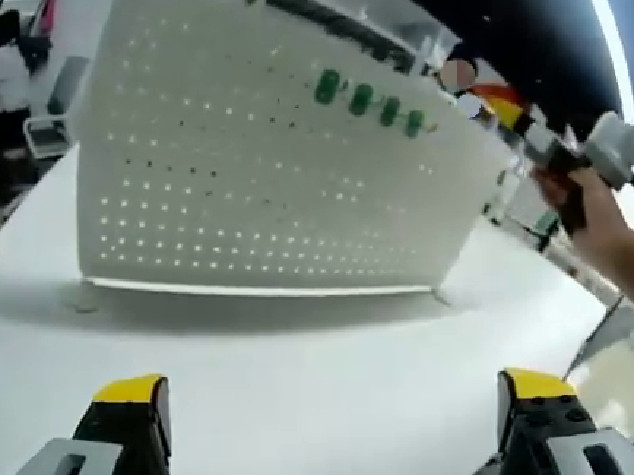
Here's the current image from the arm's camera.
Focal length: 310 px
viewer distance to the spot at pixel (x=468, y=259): 0.989 m
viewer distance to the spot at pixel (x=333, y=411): 0.322 m
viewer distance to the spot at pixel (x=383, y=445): 0.292 m
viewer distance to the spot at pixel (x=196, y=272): 0.407 m
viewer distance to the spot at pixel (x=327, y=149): 0.391 m
